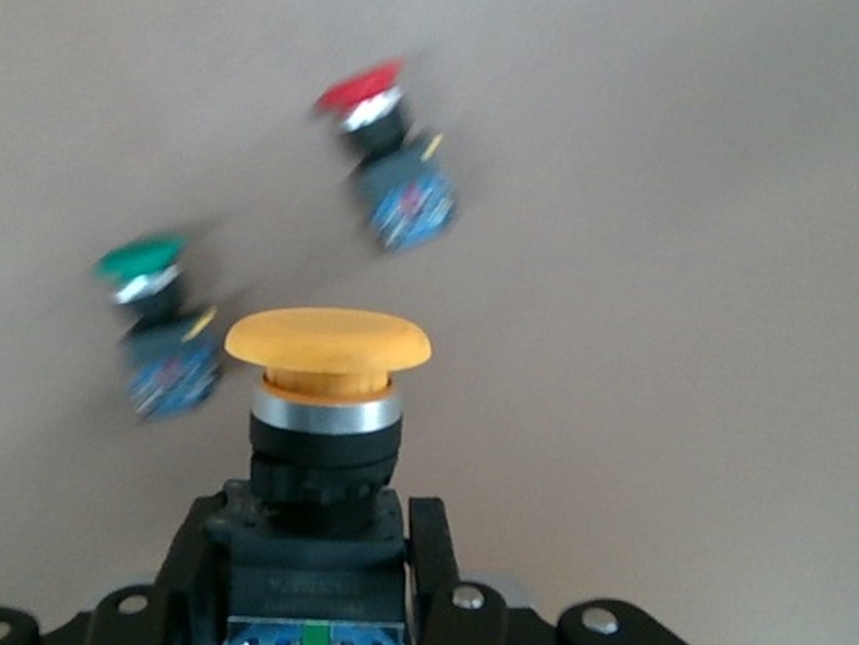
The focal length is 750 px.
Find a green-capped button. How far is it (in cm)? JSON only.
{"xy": [141, 259], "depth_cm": 33.9}
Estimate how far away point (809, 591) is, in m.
0.427
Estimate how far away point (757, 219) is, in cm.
37.6
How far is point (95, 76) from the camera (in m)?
0.344
